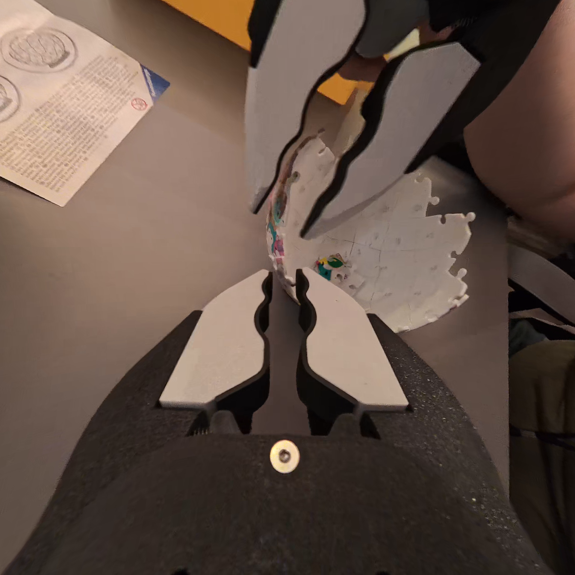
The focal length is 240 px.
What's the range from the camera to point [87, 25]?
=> Approximately 21.3 cm.
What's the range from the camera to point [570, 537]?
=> Approximately 25.0 cm.
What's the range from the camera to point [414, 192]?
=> Approximately 17.6 cm.
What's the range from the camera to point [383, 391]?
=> Approximately 6.7 cm.
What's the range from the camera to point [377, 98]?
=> Approximately 9.7 cm.
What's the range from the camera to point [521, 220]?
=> Approximately 140.9 cm.
